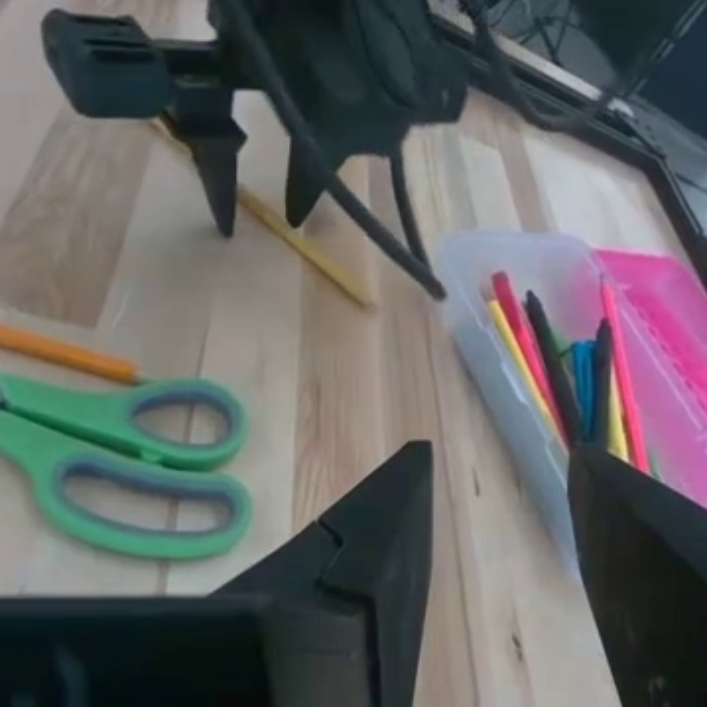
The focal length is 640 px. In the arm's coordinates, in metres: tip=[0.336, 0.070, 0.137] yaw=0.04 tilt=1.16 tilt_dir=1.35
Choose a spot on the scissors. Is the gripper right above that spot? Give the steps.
Scissors: at (67, 432)
Where the gripper would land: (234, 686)
Gap right in the image ~ -0.077 m
Gap up in the image ~ 0.074 m
Image right, in the arm's axes = (cos(yaw), sin(yaw)) = (cos(0.04), sin(0.04)) = (0.999, 0.040)
Image up, in the arm's axes = (-sin(yaw), cos(yaw)) = (-0.040, 0.999)
Move = gap right * image right + gap up * image up = -0.077 * (0.999, 0.040) + 0.074 * (-0.040, 0.999) = (-0.080, 0.071) m
Target = tip + move = (0.336, 0.070) + (-0.080, 0.071) = (0.256, 0.141) m
Length of the move = sqrt((-0.080)**2 + 0.071**2) = 0.107 m
Lined up (within 0.02 m)? 0.107 >= 0.02, so no
